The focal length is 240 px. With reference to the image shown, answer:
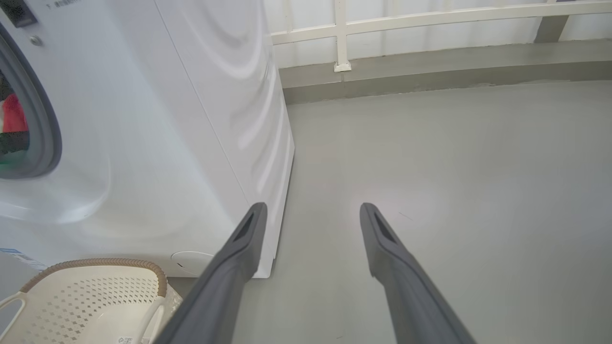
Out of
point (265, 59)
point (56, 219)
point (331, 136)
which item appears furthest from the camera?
point (331, 136)

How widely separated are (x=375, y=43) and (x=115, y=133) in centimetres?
109.1

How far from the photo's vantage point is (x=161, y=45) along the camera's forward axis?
0.605 ft

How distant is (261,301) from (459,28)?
1216 millimetres

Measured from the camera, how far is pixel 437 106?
807 mm

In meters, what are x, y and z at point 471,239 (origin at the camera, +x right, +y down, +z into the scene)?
(0.318, 0.093, 0.447)

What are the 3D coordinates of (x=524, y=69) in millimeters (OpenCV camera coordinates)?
(769, -431, 789)

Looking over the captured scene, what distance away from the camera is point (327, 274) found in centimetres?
44.4

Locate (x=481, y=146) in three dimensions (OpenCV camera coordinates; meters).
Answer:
(0.476, -0.123, 0.628)

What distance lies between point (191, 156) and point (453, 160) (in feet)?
2.063

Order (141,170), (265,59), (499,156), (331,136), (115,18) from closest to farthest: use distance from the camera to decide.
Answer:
(115,18) < (141,170) < (265,59) < (499,156) < (331,136)

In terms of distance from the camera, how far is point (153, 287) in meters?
0.404

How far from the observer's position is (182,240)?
0.345 m

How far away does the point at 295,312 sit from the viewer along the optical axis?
15.92 inches

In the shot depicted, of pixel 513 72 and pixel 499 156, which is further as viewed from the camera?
pixel 513 72

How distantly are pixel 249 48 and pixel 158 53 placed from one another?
9.23 inches

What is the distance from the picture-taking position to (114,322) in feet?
1.419

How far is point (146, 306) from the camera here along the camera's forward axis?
0.440 meters

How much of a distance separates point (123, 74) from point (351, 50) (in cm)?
105.9

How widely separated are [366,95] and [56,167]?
3.034ft

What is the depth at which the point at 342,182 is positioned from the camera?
62.2cm

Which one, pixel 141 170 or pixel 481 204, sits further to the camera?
pixel 481 204

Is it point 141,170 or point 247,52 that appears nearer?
point 141,170
